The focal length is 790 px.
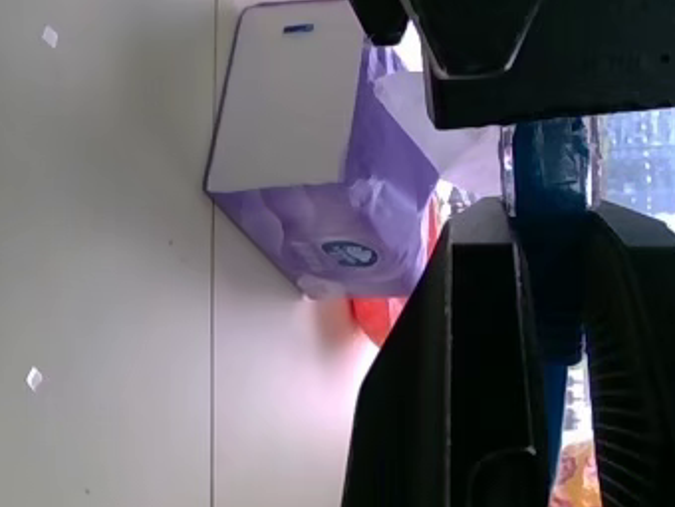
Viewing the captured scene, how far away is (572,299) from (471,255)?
0.047ft

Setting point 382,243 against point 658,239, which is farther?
point 382,243

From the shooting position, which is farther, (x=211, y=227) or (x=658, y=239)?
(x=211, y=227)

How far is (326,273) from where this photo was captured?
1.313ft

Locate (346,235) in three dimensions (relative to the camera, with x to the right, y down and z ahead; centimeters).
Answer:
(0.5, -0.9, 35.4)

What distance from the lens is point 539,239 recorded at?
0.083 metres

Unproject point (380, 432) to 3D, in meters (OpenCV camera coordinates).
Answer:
(0.004, 0.015, 0.067)

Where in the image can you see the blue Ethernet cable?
(554, 166)

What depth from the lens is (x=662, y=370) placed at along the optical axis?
0.064 metres

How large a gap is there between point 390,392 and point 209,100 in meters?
0.282

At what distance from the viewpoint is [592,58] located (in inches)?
3.01

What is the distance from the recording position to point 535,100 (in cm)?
8.1

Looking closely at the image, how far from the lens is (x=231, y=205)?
1.099ft

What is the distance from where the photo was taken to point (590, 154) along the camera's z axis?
7.9 cm

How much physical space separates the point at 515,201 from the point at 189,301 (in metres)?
0.245

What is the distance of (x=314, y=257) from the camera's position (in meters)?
0.382
